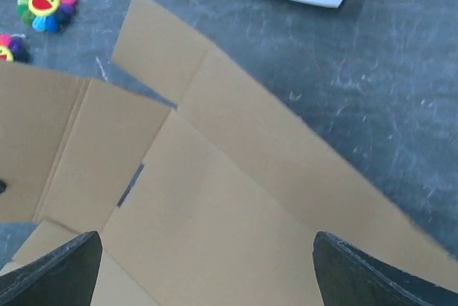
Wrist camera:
Splitting the image down the middle and listing items per half, on which half's list, left or right, does the rainbow plush flower at 45,8 appear?
left
If I widen the canvas only on the side opposite where the rainbow plush flower at 45,8 lies relative to the gripper, do I extend the left or right edge?
right
